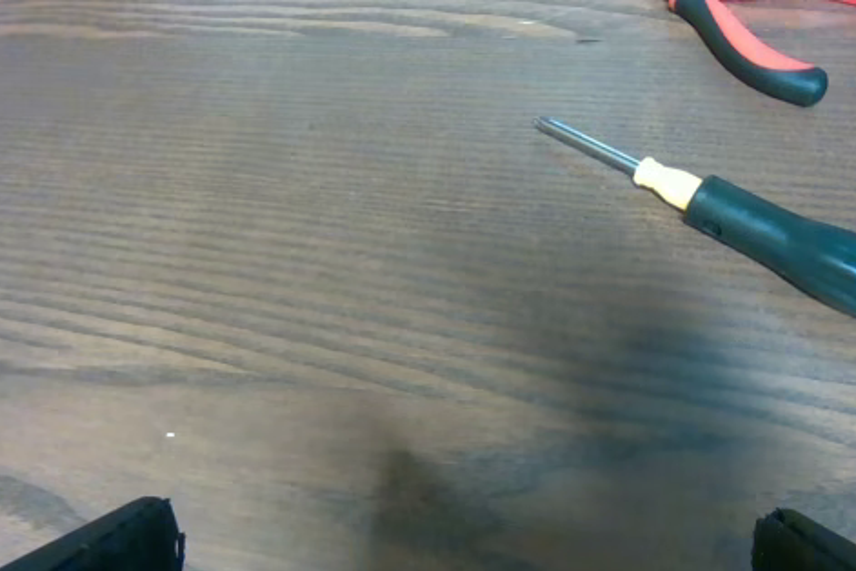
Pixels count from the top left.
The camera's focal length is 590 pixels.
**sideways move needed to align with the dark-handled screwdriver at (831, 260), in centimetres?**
11.2 cm to the right.

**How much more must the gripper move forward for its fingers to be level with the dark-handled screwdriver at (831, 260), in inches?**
It's 4.0 in.

